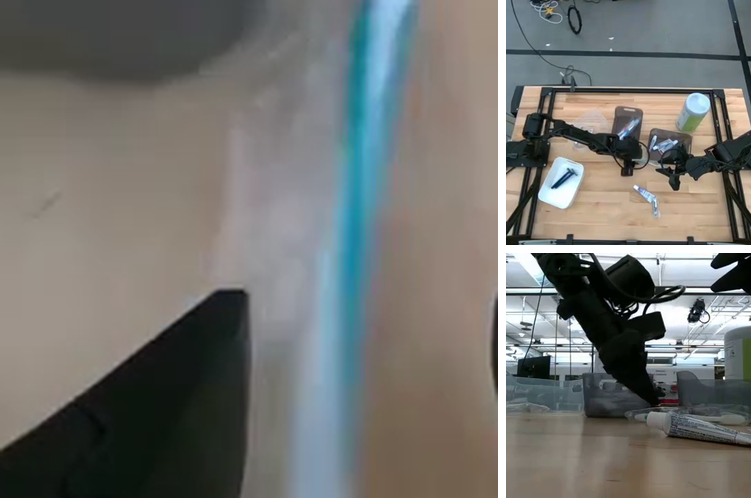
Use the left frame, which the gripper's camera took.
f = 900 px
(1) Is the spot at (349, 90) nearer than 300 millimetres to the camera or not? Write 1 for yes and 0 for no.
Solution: 1
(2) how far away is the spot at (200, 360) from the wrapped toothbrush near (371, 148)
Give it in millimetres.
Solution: Close to 61 millimetres.
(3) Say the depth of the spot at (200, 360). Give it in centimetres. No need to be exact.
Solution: Close to 9 centimetres.
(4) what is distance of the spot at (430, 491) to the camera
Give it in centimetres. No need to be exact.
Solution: Looks like 13 centimetres.
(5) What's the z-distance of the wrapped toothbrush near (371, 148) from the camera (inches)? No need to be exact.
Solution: 5 inches or so.
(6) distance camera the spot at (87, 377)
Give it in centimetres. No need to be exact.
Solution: The spot at (87, 377) sits about 14 centimetres away.
